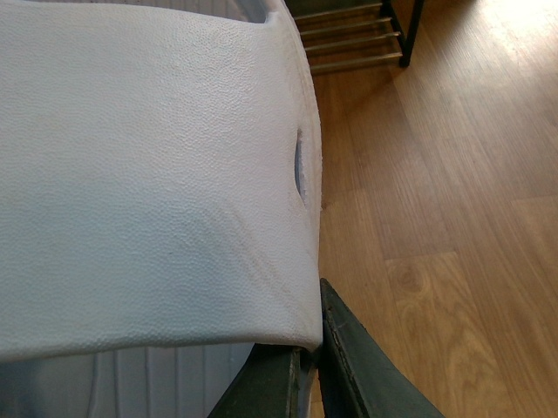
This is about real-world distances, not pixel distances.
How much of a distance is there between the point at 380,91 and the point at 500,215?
1.076 ft

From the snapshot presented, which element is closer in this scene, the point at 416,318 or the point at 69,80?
the point at 69,80

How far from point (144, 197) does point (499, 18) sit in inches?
38.79

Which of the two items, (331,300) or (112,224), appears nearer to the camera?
(112,224)

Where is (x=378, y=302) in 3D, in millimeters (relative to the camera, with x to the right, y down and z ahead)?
(140, 126, 487)

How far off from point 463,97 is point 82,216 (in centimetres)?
75.1

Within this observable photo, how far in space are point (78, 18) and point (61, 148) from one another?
0.032m

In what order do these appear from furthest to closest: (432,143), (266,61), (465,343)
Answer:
1. (432,143)
2. (465,343)
3. (266,61)

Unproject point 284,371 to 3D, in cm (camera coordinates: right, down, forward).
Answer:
(0.1, 2.8, 6.2)

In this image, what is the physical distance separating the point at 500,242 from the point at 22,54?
1.927 feet

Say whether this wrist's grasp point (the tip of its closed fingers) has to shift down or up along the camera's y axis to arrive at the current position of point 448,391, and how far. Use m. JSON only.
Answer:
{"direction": "down", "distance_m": 0.195}

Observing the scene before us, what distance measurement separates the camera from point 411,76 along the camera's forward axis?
2.326 feet

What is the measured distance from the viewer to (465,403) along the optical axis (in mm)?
410

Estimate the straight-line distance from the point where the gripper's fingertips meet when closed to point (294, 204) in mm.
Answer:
34

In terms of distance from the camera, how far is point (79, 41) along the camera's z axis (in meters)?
0.071

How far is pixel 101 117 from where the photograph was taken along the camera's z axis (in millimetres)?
64

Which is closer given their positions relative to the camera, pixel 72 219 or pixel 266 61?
pixel 72 219

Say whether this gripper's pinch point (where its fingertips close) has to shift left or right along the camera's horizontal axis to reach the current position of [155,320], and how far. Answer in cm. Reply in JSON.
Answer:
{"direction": "left", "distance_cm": 2.8}

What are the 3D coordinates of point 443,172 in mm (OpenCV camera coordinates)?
(277, -68, 583)

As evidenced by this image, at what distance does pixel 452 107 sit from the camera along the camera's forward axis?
65.4 cm

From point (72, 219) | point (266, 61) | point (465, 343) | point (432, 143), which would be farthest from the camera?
point (432, 143)

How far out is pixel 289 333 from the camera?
0.217ft

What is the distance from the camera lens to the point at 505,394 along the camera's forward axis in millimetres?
410

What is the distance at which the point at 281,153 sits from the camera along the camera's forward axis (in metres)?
0.077

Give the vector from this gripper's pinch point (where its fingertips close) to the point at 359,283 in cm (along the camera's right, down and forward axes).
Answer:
(10.9, 8.0, 40.4)

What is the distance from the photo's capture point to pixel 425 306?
476 millimetres

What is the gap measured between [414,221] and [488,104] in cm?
30.3
